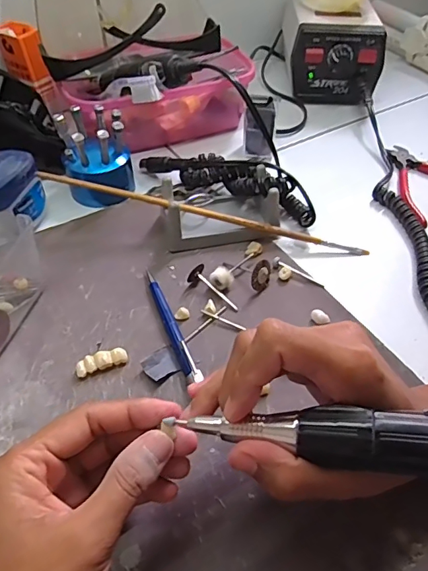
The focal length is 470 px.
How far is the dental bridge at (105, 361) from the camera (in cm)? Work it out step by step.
Edges: (75, 370), (127, 352)
Actual size: about 3.7 cm
Apparent size = sqrt((127 - 75)^2 + (370 - 352)^2) = 55 px
Depth = focal length * actual size / apparent size = 470 * 3.7 / 55 = 31.6 cm
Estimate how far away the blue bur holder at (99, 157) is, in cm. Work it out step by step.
Edges: (78, 106), (99, 208)
Actual size: about 9.2 cm
Apparent size = sqrt((99 - 78)^2 + (208 - 106)^2) = 104 px
Depth = focal length * actual size / apparent size = 470 * 9.2 / 104 = 41.6 cm
